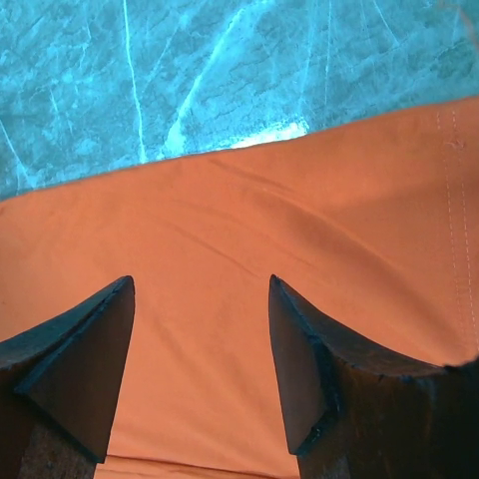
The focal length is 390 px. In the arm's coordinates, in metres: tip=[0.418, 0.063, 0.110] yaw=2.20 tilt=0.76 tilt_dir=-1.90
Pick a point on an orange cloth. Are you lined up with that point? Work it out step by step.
Orange cloth: at (377, 215)
Spot straight below the gripper: (284, 229)
Error right in the image ≈ 0.049 m
Error up in the image ≈ 0.014 m
Image right, in the arm's axes = (cos(yaw), sin(yaw)) = (cos(2.20), sin(2.20)) = (-0.589, 0.808)
Image up, in the arm's axes = (-sin(yaw), cos(yaw)) = (-0.808, -0.589)
Move = error right * image right + error up * image up = 0.049 * (-0.589, 0.808) + 0.014 * (-0.808, -0.589) = (-0.040, 0.031) m
New position = tip + move = (0.418, 0.063) + (-0.040, 0.031) = (0.378, 0.094) m
Length of the move = sqrt((-0.040)^2 + 0.031^2) = 0.051 m
Lined up (within 0.02 m)? 0.051 >= 0.02, so no
